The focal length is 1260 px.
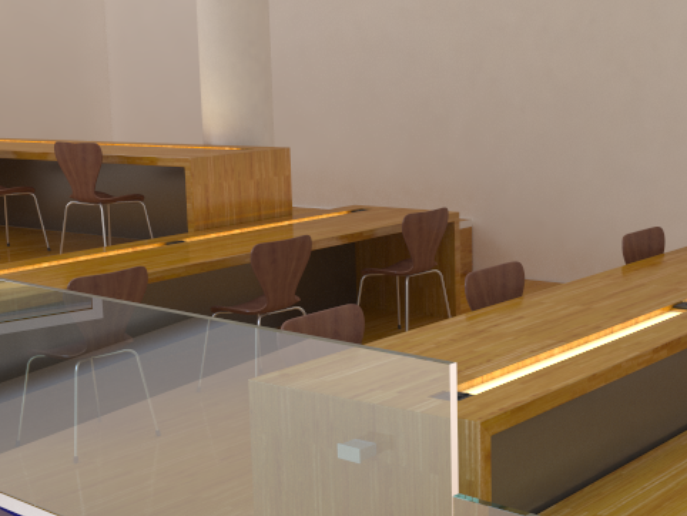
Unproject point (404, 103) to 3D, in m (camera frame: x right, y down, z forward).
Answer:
(0.42, -1.07, 8.76)

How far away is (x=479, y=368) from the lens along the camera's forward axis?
11.6 ft

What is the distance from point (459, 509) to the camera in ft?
9.65

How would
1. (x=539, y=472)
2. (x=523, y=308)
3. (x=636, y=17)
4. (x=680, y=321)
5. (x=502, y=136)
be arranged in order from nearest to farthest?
1. (x=539, y=472)
2. (x=680, y=321)
3. (x=523, y=308)
4. (x=636, y=17)
5. (x=502, y=136)

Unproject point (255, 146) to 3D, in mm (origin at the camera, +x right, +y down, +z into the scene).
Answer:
(-518, -662, 7515)

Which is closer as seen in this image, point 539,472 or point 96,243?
point 539,472

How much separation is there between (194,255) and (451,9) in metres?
3.42

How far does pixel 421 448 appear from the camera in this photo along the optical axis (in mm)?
3003

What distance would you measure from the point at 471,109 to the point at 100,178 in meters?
2.47

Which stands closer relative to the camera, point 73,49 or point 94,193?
point 94,193

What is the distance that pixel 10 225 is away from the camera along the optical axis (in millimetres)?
8849

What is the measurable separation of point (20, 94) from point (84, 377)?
6.53 m

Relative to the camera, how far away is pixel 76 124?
10.5 meters

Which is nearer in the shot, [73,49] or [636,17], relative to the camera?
[636,17]

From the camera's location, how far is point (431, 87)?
28.2 feet

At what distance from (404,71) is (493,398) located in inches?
226

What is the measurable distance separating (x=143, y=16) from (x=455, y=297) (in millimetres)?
4504

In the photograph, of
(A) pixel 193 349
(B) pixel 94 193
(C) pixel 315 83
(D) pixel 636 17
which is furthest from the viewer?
(C) pixel 315 83

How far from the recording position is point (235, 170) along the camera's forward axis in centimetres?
679

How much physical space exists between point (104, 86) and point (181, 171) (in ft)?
10.9

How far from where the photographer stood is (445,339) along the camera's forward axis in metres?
3.90

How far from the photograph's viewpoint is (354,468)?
3175 mm

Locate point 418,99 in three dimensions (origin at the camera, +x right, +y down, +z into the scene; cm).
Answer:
(51, -109, 868)
